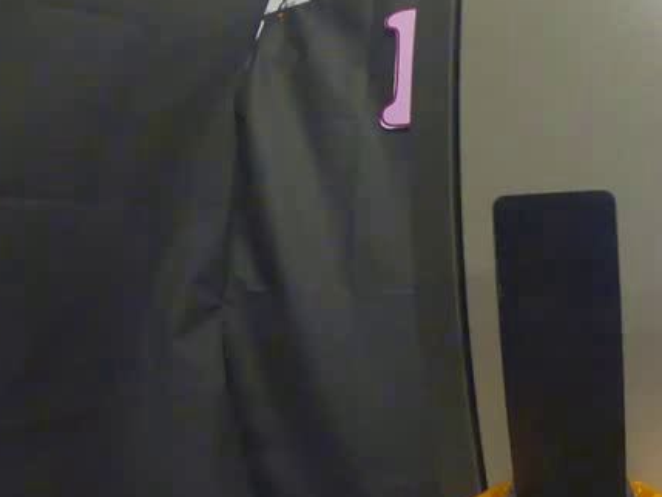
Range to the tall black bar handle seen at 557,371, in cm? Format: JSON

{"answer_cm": 10.5}

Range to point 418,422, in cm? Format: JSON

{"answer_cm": 86.2}

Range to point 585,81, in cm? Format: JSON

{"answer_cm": 13.9}

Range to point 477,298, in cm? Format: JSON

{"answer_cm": 15.7}

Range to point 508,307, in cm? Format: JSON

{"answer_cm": 11.1}

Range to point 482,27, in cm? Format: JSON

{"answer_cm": 16.3}

